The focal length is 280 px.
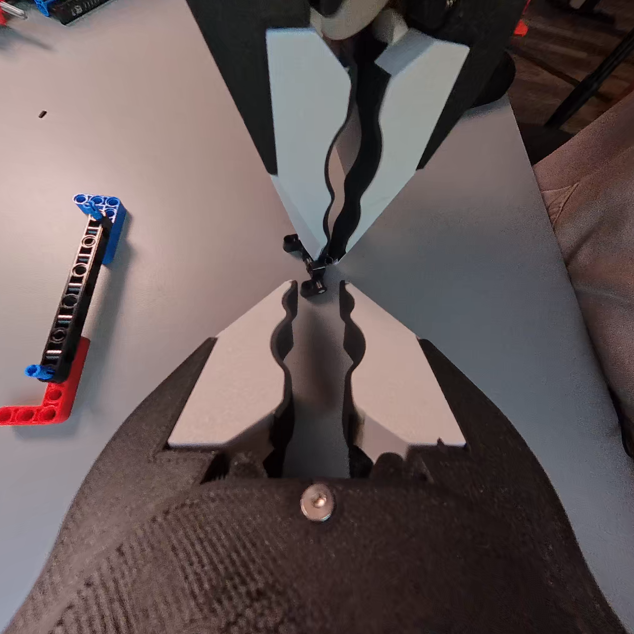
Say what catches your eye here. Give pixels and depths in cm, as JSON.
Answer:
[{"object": "blue L-piece", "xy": [108, 211], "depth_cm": 15.7}, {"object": "small black connector", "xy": [310, 266], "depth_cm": 16.6}, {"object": "red L-piece", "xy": [40, 407], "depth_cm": 12.1}, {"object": "black beam", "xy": [76, 287], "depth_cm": 13.3}, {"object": "grey table", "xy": [166, 139], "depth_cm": 18.9}]

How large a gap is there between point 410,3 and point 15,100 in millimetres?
246

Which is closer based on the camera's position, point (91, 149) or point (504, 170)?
point (91, 149)

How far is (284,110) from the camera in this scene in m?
0.09

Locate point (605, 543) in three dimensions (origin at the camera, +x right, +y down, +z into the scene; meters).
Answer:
(0.149, 0.117, 0.145)

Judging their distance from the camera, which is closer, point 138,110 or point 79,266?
point 79,266

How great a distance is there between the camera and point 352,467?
139mm

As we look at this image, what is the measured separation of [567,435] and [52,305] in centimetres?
28.9

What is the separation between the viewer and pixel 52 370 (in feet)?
0.39

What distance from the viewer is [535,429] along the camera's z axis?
16.1 centimetres

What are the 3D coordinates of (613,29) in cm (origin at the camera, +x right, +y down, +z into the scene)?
(214.3, -207.3, 194.4)

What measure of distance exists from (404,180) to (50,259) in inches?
7.22

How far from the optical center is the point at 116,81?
0.651 feet

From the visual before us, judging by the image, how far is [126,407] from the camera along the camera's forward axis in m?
0.13

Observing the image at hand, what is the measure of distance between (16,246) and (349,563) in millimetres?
208

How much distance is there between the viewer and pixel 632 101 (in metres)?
0.20

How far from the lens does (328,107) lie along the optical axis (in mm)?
88

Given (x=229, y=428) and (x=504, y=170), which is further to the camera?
(x=504, y=170)
